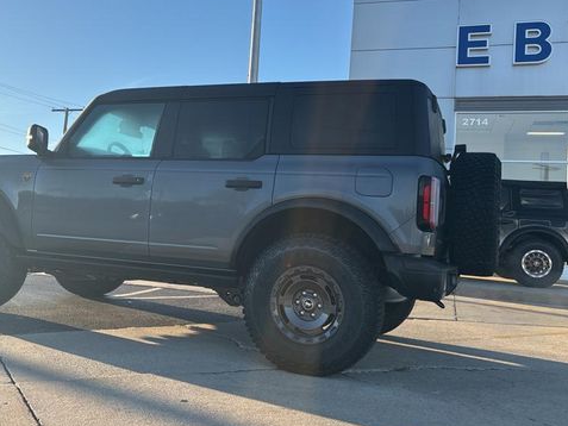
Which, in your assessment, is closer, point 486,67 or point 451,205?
point 451,205

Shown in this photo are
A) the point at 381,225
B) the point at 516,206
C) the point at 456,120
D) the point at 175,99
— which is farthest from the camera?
the point at 456,120

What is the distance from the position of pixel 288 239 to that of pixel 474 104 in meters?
10.7

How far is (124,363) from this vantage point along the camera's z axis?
4.44 m

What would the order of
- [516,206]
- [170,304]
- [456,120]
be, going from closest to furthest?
1. [170,304]
2. [516,206]
3. [456,120]

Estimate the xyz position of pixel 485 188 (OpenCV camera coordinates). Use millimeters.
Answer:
(1559, -192, 4760)

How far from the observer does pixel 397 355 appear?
17.7 feet

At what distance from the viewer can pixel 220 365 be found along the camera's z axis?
181 inches

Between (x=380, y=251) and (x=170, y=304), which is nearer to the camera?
(x=380, y=251)

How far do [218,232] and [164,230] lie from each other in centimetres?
49

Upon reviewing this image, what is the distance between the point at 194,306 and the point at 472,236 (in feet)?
12.7

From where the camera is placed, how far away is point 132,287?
8.94 metres

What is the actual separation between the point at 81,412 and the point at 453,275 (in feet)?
9.32

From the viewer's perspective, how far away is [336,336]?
435 cm

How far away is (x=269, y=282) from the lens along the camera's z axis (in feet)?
14.7

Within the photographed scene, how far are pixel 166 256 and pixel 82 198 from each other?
98 cm

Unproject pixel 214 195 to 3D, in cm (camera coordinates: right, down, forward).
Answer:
(-55, -14, 471)

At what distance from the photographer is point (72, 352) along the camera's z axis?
4645 mm

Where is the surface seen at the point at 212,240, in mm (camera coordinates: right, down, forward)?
(-567, 221, 4732)

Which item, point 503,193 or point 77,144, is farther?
point 503,193

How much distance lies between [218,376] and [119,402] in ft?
2.87

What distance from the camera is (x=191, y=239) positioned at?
4.81 metres

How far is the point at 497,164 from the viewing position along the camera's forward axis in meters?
4.86
